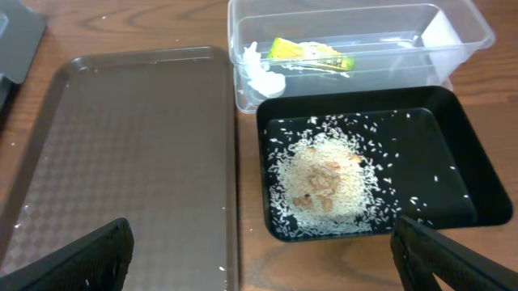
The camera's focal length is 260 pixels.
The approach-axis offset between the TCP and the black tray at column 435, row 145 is 10.0in.
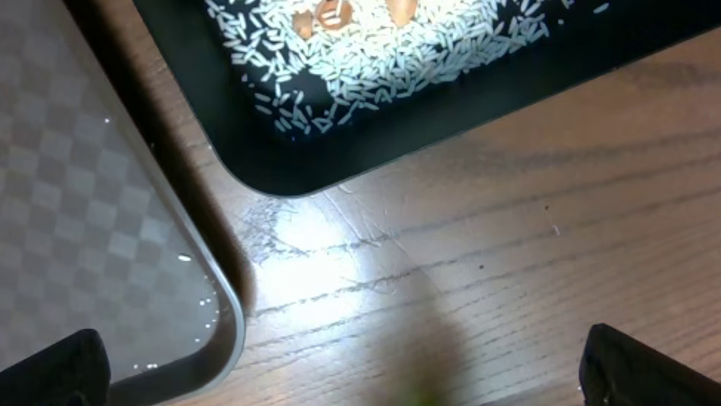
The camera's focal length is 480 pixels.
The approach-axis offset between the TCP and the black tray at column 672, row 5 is 4.6in.
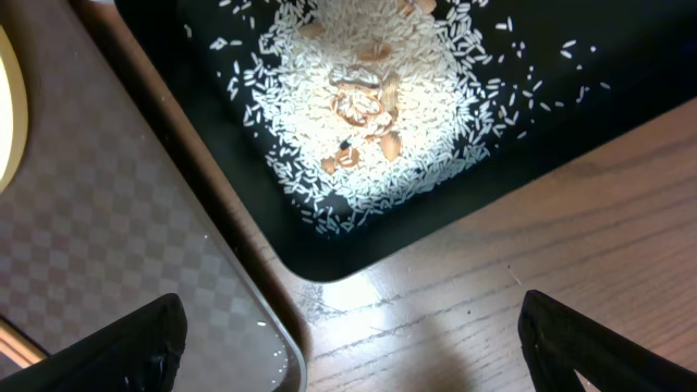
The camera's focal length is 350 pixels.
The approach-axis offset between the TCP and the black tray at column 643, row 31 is 5.4in.
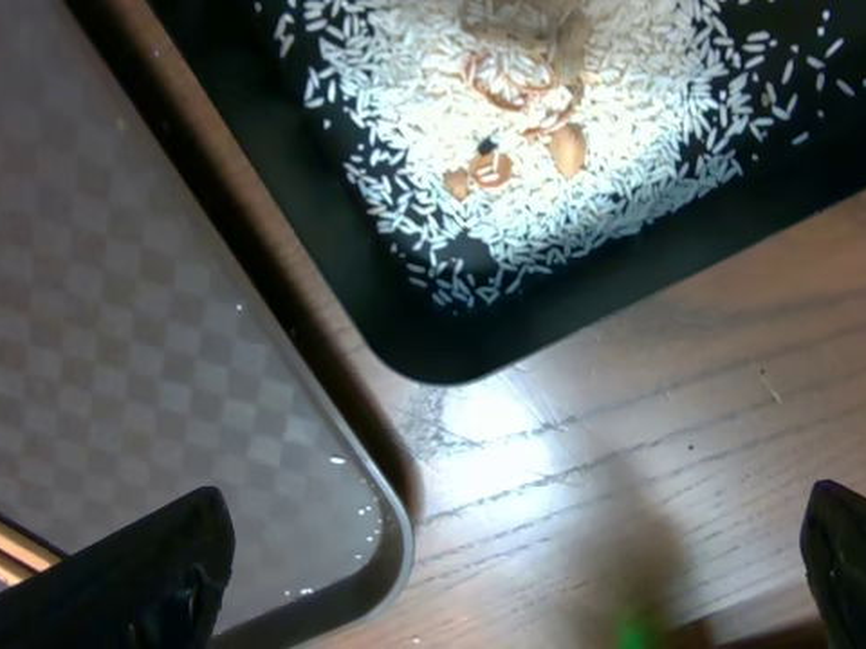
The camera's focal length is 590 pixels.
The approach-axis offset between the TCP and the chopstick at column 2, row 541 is 4.4in.
